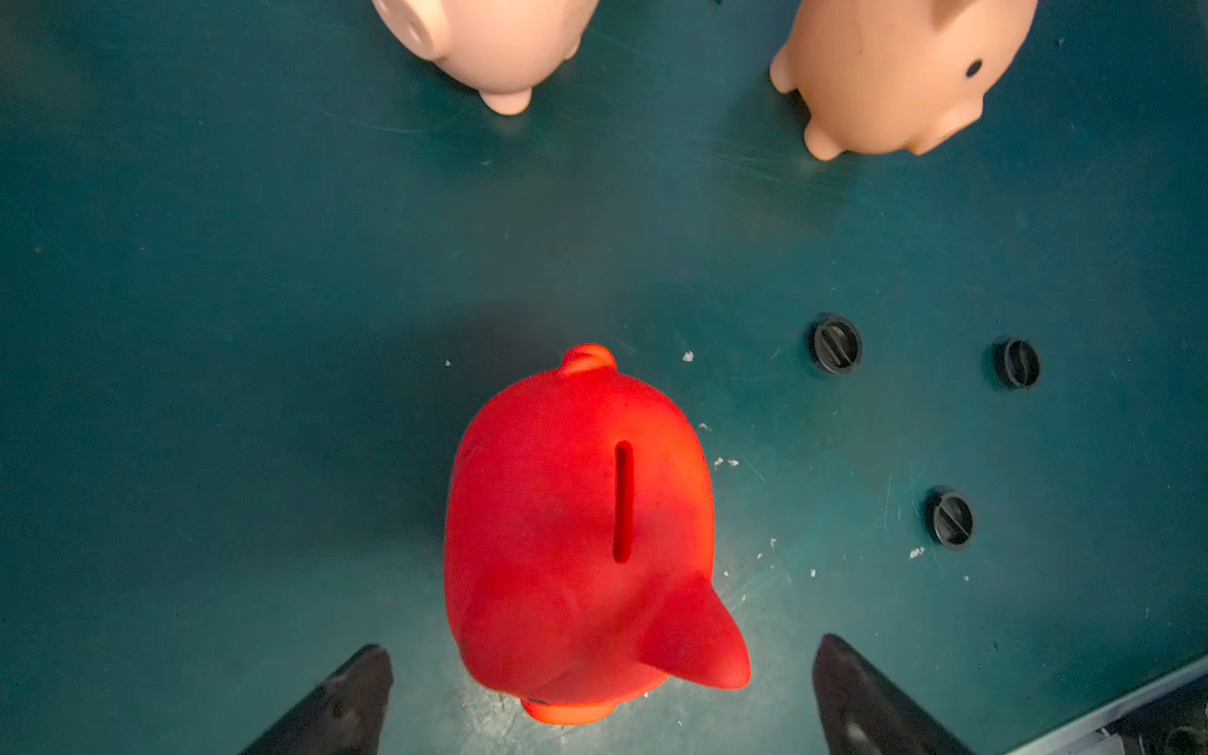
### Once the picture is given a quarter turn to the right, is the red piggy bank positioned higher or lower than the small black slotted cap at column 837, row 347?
higher

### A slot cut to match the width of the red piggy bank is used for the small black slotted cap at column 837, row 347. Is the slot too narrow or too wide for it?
too wide

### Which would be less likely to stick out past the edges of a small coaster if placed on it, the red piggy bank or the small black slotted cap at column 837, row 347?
the small black slotted cap

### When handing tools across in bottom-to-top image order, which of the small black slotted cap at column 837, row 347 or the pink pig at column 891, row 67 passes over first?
the small black slotted cap

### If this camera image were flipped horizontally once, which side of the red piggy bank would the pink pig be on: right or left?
left

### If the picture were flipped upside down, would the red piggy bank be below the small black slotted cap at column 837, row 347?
no

